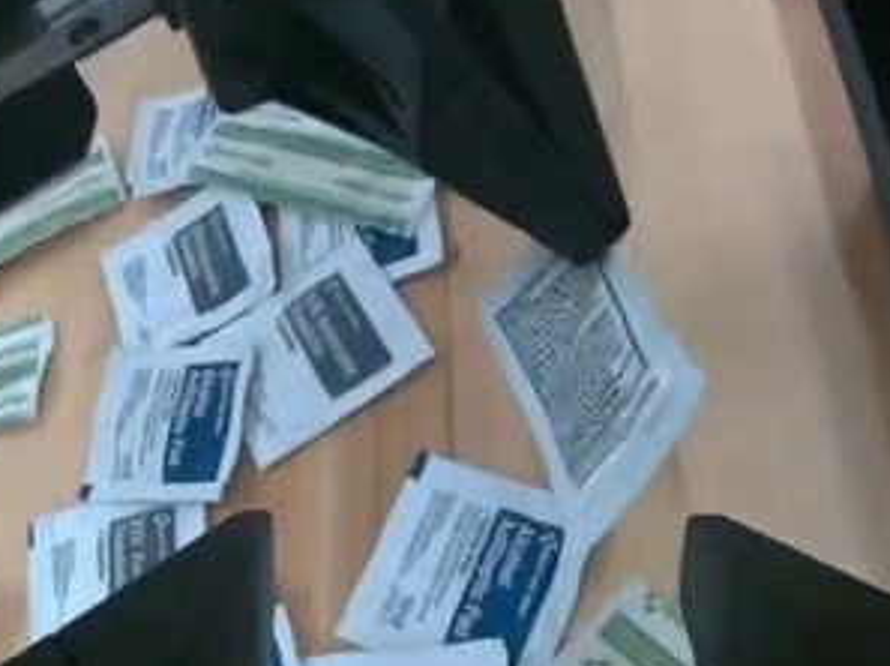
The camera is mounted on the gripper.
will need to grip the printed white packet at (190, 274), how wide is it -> 5.6 cm
